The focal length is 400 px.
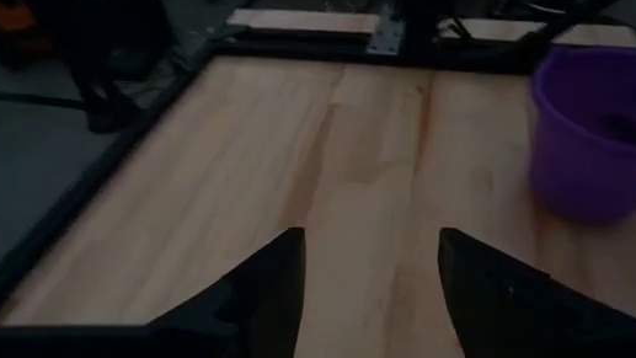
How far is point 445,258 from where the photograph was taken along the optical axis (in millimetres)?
99

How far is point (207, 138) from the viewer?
0.573m

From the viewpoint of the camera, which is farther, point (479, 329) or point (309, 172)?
point (309, 172)

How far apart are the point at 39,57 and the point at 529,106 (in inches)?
121.53

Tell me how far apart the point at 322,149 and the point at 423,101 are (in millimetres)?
174

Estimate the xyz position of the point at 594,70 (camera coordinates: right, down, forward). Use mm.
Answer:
(290, -114, 399)

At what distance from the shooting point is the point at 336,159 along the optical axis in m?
0.516

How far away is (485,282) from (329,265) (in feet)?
1.114

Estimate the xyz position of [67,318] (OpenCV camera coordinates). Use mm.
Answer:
(-246, 137, 402)

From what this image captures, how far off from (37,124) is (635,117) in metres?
2.549

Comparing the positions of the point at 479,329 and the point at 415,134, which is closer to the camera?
the point at 479,329

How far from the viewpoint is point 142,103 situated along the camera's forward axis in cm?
219.5

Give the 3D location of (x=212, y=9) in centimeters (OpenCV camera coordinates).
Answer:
(-78.5, -126.5, 300.3)

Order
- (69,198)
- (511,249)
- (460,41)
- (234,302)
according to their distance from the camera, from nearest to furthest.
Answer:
(234,302) < (511,249) < (69,198) < (460,41)

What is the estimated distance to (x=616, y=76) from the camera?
0.397 meters

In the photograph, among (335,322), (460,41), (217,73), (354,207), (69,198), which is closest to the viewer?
(335,322)

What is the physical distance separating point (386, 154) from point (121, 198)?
339mm

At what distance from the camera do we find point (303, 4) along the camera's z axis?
293.9 cm

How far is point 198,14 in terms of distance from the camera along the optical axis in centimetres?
297.2

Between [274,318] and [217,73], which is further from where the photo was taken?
[217,73]

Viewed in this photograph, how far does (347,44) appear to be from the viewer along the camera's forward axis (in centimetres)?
69.8

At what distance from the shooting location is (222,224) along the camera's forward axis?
46.1 centimetres

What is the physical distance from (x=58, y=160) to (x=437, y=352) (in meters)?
2.104
